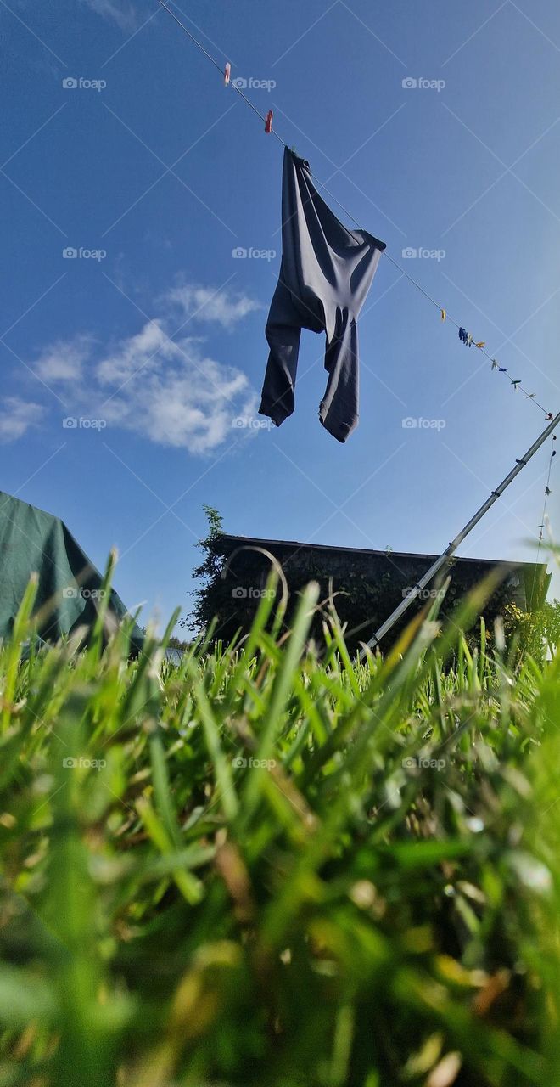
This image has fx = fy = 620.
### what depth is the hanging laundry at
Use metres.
1.79

